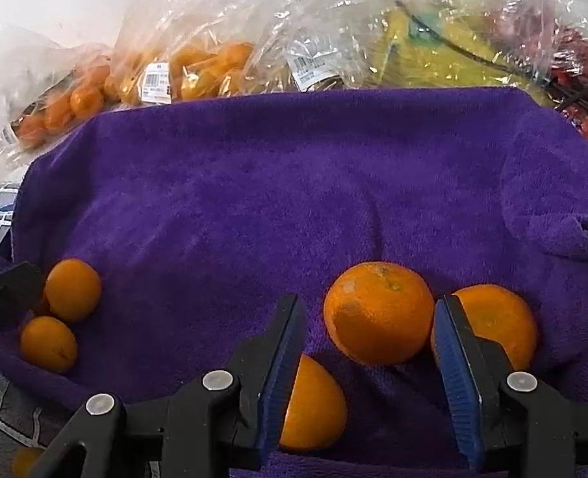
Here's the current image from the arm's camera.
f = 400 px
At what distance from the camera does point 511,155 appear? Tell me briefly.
Estimated at 181 millimetres.

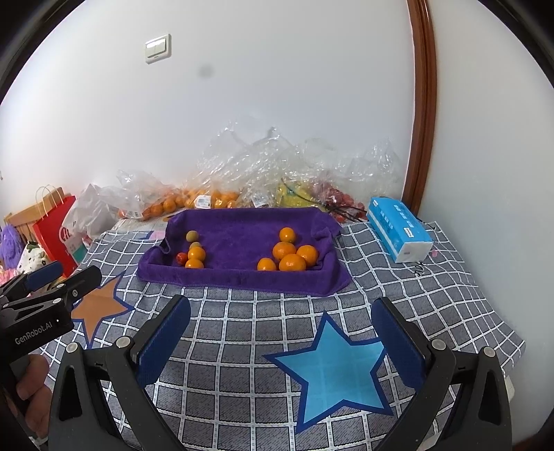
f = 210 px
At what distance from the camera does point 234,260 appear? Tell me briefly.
Estimated at 394 millimetres.

